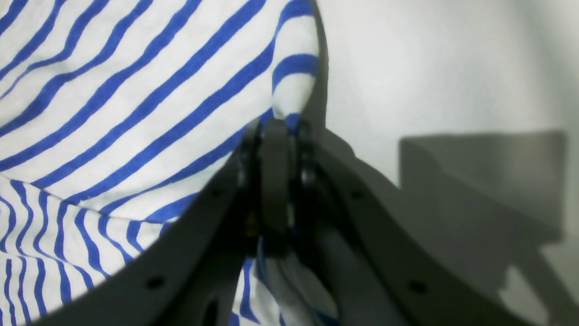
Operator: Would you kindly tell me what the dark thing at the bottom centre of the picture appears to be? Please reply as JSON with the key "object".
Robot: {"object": "gripper"}
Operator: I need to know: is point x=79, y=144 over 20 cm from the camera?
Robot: no
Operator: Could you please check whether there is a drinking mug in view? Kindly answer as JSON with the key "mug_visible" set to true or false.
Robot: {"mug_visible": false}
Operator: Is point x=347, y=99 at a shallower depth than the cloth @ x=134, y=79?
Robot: yes
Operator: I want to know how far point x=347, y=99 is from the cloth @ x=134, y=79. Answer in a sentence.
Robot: My estimate is 9.7 cm.
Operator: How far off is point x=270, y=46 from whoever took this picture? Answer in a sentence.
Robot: It's roughly 12.1 cm from the lens.
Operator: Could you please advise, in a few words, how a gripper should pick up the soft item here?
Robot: Pinch a raised fold gently, then lift slowly.
